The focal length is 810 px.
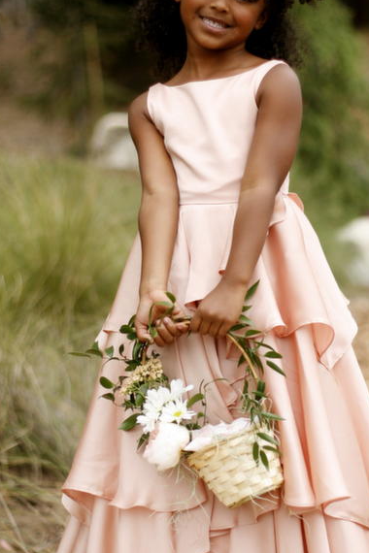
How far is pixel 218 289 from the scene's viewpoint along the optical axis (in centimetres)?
182

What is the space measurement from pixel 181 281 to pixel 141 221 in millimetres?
178

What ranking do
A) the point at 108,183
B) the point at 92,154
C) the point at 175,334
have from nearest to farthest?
1. the point at 175,334
2. the point at 108,183
3. the point at 92,154

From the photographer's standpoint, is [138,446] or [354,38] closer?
[138,446]

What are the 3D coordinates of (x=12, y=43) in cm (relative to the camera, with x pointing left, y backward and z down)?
(393, -1891, -534)

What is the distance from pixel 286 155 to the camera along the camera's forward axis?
1.92m

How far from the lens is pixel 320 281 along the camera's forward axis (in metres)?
1.97

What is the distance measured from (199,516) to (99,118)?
340 inches

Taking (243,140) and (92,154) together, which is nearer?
(243,140)

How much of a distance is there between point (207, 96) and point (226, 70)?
10 centimetres

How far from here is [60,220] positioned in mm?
4257

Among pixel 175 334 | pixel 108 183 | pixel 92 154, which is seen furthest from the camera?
pixel 92 154

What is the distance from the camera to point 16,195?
460 cm

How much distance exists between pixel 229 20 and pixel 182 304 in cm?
70

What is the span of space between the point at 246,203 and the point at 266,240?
0.50ft

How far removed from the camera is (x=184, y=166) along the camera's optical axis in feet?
6.61

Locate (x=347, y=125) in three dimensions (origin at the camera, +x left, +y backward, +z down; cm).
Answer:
(-161, -801, -150)

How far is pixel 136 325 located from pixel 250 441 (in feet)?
1.29

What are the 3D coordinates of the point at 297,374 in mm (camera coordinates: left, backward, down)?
(-267, -1905, 232)

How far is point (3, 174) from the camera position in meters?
5.23

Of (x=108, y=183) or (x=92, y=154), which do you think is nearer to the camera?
(x=108, y=183)

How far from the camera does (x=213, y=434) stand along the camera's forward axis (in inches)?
68.3

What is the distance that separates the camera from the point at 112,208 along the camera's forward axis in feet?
16.5
